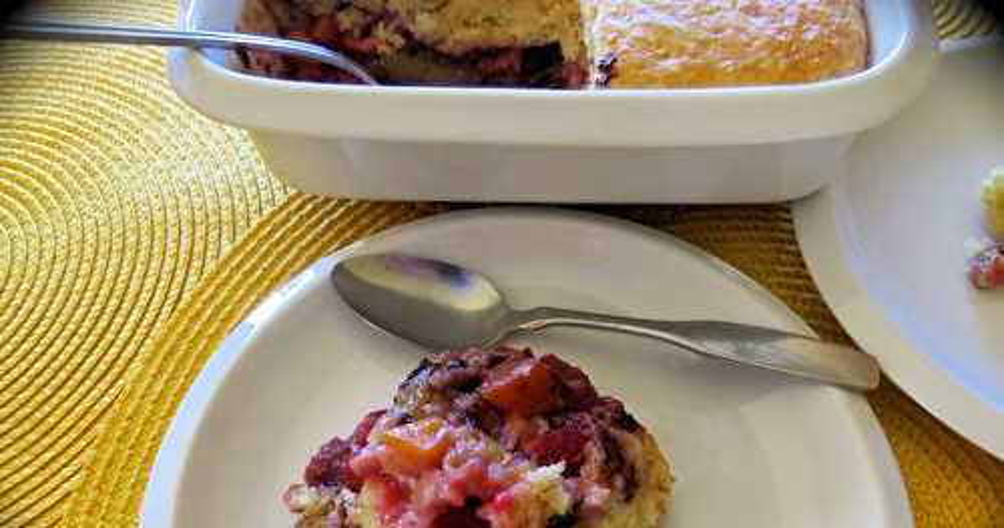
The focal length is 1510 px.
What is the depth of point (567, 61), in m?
0.55
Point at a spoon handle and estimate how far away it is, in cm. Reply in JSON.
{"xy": [729, 344], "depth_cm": 45.9}
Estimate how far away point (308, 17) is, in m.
0.55
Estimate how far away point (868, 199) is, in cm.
51.0
